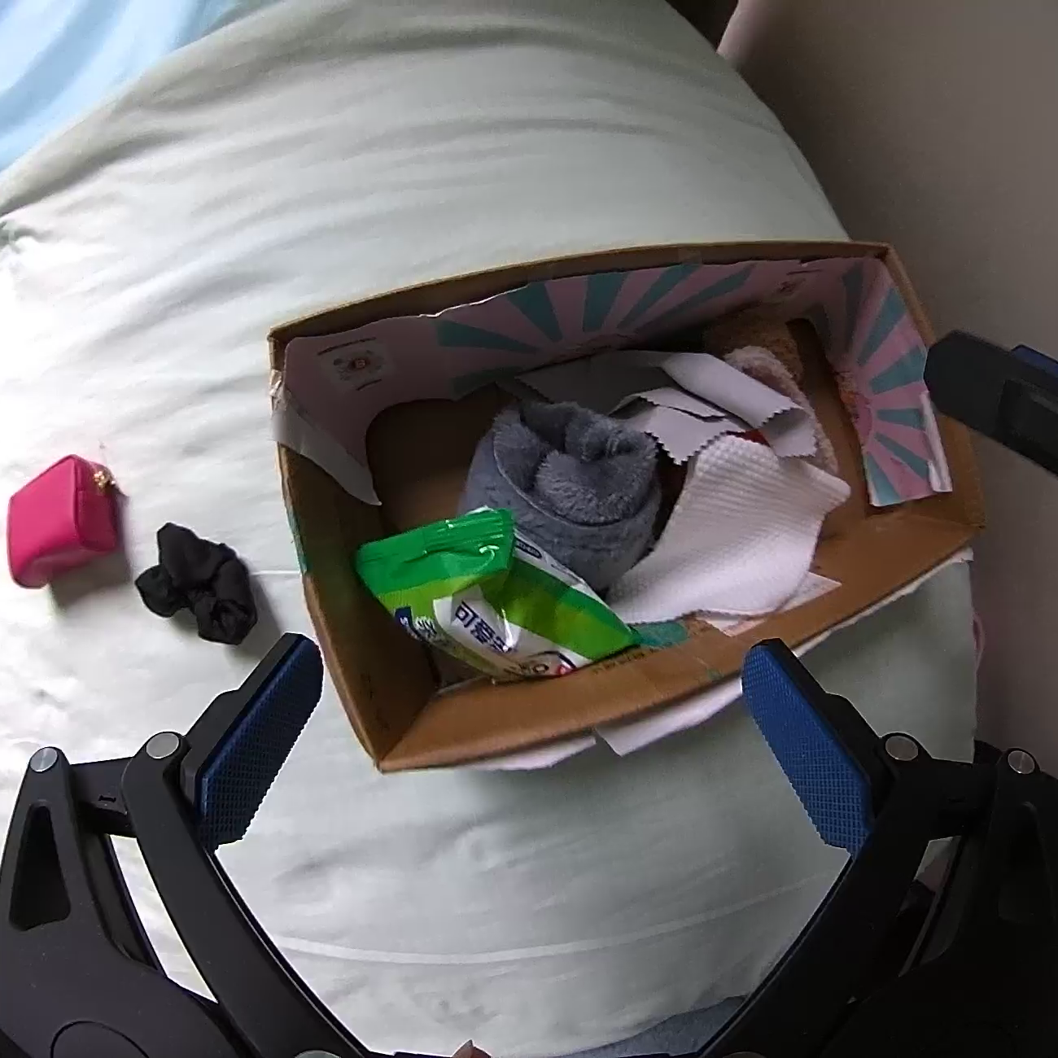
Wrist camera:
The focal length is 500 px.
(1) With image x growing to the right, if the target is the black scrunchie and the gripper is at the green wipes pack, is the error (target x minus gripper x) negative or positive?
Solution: negative
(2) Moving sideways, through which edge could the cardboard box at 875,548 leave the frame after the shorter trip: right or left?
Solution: right
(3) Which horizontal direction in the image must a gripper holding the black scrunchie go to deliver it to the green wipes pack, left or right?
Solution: right
